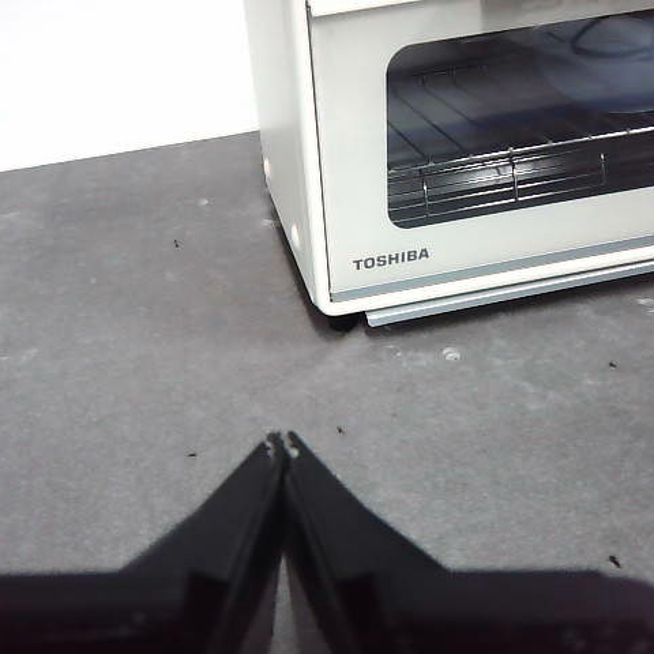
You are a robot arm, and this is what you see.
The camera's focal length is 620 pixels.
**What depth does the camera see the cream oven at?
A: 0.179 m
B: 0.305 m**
B

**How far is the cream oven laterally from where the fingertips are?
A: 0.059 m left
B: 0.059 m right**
B

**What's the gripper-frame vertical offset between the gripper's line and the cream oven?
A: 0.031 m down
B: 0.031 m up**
B

